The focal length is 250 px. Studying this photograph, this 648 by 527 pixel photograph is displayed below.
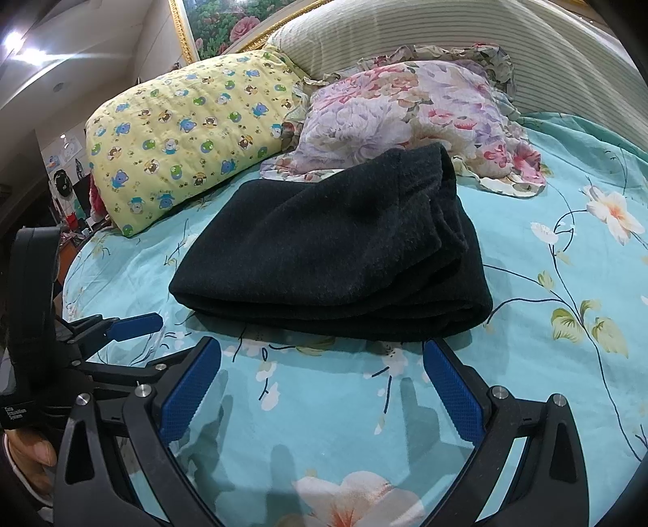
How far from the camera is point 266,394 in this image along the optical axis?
143 millimetres

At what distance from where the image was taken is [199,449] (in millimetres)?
114

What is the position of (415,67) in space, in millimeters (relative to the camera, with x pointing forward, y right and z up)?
(286, 154, 327)

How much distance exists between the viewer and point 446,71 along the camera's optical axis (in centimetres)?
26.3

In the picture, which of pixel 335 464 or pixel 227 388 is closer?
pixel 335 464

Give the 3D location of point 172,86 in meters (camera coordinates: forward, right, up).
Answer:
(0.360, -0.322, 0.391)

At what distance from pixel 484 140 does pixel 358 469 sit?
37.3 cm

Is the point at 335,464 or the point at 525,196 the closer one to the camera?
the point at 335,464

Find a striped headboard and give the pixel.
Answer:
(445, 28)

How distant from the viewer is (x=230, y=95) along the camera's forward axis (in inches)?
15.86

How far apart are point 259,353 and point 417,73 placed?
437mm

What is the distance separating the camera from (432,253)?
10.9 centimetres

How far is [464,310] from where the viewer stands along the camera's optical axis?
0.123 meters

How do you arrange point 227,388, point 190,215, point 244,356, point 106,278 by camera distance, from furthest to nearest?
point 190,215 → point 106,278 → point 244,356 → point 227,388

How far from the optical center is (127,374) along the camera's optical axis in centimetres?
9.5

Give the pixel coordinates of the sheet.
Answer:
(567, 251)

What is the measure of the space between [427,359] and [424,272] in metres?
0.044

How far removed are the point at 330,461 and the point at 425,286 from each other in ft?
0.349

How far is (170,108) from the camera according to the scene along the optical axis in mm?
355
